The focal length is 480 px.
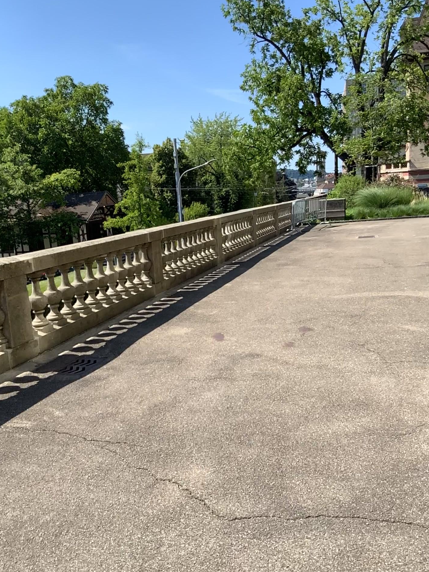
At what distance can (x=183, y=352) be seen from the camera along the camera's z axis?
4.94 metres

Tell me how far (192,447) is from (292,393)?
0.98 m

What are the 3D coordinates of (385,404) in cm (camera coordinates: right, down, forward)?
(116, 80, 328)

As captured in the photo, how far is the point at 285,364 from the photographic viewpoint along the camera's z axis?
13.9 ft

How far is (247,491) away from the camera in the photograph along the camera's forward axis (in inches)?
99.7

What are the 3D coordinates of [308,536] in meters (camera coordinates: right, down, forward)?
(0.42, 1.12, 2.17)

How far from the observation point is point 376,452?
276 centimetres

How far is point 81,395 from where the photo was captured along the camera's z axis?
4.01m

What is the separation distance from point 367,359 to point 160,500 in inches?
89.4

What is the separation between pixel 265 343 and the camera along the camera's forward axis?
4.88 m

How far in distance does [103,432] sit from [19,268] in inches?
93.1

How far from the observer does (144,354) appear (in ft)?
16.4

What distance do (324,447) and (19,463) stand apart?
1849mm

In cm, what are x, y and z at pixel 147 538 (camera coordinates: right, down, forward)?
(-31, 117, 224)

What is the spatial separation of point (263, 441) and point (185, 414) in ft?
2.29

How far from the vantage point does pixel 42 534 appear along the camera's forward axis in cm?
234

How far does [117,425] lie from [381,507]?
1.82 meters

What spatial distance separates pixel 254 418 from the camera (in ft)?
10.9
